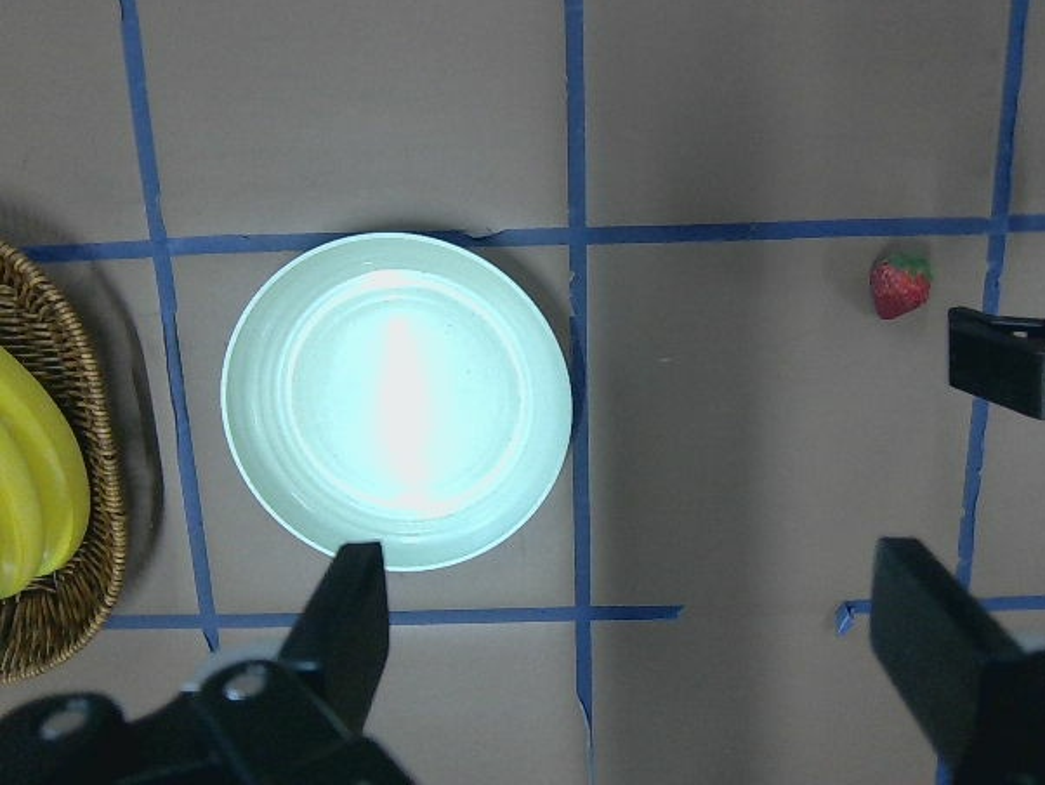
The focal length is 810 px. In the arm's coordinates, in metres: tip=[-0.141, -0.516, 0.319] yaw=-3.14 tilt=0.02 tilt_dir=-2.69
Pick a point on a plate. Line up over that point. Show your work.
Plate: pixel (394, 386)
Spot straight below the gripper: (592, 324)
Error right in the picture ≈ -0.115 m
Error up in the picture ≈ -0.034 m
Picture right, in the arm's axes = (cos(yaw), sin(yaw)) = (cos(-3.14), sin(-3.14)) = (-1.000, -0.002)
Picture up, in the arm's axes = (-sin(yaw), cos(yaw)) = (0.002, -1.000)
Move = error right * picture right + error up * picture up = -0.115 * (-1.000, -0.002) + (-0.034) * (0.002, -1.000) = (0.115, 0.034) m
New position = tip + move = (-0.141, -0.516) + (0.115, 0.034) = (-0.026, -0.482) m
Distance to move = sqrt(0.115^2 + 0.034^2) = 0.120 m
Already lined up (within 0.02 m)? 0.120 >= 0.02, so no
